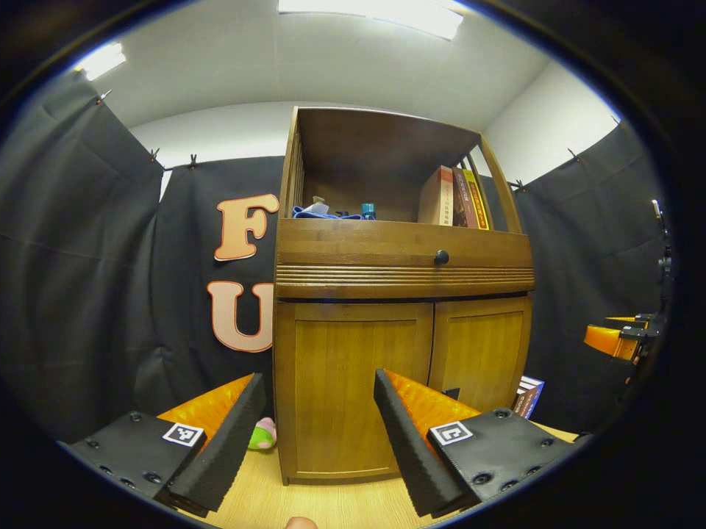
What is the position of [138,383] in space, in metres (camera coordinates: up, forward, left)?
(-0.515, 0.480, 0.766)

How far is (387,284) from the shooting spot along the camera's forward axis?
0.386 m

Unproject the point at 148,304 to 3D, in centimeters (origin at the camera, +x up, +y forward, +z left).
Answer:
(-18.4, 66.7, 80.7)

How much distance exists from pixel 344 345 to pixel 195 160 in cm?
135.6

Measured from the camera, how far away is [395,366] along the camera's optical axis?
376mm

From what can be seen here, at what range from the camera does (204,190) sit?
93.6 cm

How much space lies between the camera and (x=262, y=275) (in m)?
0.862

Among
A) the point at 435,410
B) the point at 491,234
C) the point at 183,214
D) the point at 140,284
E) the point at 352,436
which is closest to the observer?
the point at 435,410

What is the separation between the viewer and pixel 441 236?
0.422m

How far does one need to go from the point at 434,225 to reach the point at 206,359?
1.007 m

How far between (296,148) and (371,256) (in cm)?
45.3

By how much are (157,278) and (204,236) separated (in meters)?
0.301

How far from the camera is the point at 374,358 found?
0.372 m

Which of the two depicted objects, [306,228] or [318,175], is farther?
[318,175]

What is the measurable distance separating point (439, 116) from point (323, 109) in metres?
2.155

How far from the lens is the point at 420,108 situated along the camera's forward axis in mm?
1867

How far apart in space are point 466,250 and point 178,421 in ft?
1.586

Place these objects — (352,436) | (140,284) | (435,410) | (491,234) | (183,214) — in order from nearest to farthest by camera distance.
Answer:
(435,410)
(352,436)
(491,234)
(140,284)
(183,214)

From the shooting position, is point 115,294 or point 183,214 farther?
point 183,214

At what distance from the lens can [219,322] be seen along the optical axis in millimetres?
806

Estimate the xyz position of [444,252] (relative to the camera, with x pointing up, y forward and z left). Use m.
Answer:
(0.025, 0.399, -0.165)

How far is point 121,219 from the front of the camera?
56.7 centimetres

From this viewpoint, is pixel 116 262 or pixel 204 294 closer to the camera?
pixel 116 262
